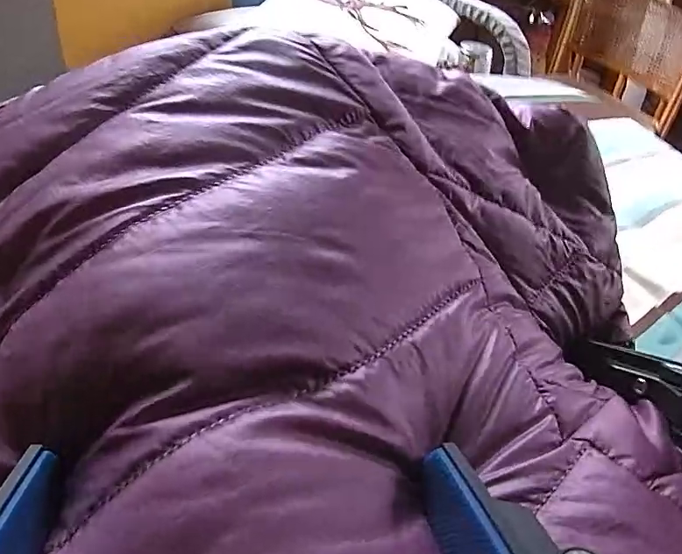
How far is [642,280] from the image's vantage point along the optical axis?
311mm

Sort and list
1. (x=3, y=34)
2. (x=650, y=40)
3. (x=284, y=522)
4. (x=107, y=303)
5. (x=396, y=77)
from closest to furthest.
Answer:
(x=284, y=522)
(x=107, y=303)
(x=396, y=77)
(x=3, y=34)
(x=650, y=40)

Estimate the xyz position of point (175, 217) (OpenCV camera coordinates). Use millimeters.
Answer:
(-44, -16, 141)

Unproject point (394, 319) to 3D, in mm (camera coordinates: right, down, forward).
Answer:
(14, 11, 137)

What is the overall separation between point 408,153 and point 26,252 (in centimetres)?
12.6

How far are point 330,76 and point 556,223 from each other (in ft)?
0.33

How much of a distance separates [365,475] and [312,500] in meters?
0.01

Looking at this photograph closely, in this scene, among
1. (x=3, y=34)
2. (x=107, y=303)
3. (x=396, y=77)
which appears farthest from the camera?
(x=3, y=34)

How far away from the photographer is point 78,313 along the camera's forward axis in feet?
0.40

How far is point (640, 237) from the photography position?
35.6cm

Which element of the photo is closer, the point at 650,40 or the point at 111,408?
the point at 111,408

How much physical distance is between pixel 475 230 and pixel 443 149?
3.3 cm

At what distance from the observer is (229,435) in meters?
0.11

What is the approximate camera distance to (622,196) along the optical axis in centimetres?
40.7

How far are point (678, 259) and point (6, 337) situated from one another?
41.3cm

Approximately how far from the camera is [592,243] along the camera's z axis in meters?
0.20

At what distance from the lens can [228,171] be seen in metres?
0.15

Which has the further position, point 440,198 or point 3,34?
point 3,34

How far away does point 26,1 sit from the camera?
768mm

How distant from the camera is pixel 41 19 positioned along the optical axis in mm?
802

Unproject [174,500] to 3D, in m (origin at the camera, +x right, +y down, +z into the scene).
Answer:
(-0.032, 0.044, 0.096)

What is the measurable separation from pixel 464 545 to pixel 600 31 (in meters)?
1.59

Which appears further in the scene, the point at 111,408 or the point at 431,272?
the point at 431,272
